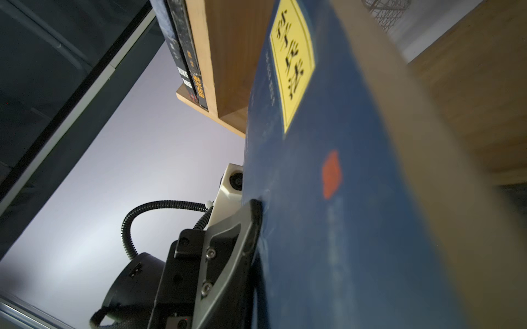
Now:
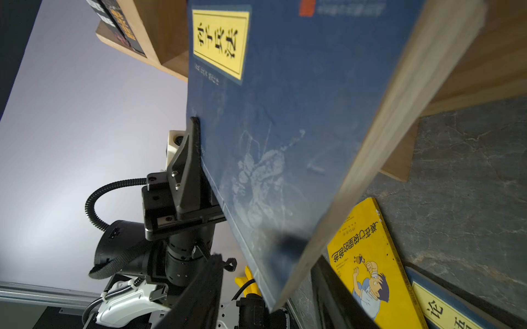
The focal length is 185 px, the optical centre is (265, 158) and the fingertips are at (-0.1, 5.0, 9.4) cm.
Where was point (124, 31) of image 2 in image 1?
[197, 91]
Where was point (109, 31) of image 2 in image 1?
[186, 91]
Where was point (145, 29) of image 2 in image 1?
[214, 89]
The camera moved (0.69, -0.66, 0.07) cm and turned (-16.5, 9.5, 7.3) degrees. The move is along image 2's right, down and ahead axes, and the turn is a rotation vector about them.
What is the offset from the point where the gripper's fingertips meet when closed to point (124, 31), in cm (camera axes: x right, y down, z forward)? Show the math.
In image 1: (197, 91)
Lens distortion: small
Without the rotation = (197, 91) rotated by (16.5, -9.5, -7.3) degrees = (129, 26)
Disparity in x = 129 - 124 = 5 px, too small to triangulate
Depth ≈ 16.8 cm
Right of the camera ≈ -13.0 cm
Down from the camera ≈ -10.9 cm
Offset = (right, down, depth) - fingertips = (-13.0, -10.9, 16.8) - (-0.1, 5.0, 9.4) = (-12.9, -15.9, 7.4) cm
Between the fingers? no
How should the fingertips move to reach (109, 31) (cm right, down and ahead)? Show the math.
In image 1: (186, 91)
Lens distortion: small
Without the rotation = (186, 91) rotated by (16.5, -9.5, -7.3) degrees = (114, 27)
Disparity in x = 114 - 109 = 5 px, too small to triangulate
Depth ≈ 18.9 cm
Right of the camera ≈ -16.1 cm
Down from the camera ≈ -12.2 cm
Offset = (right, down, depth) - fingertips = (-16.1, -12.2, 18.9) - (-0.1, 5.0, 9.4) = (-16.0, -17.2, 9.5) cm
Between the fingers? no
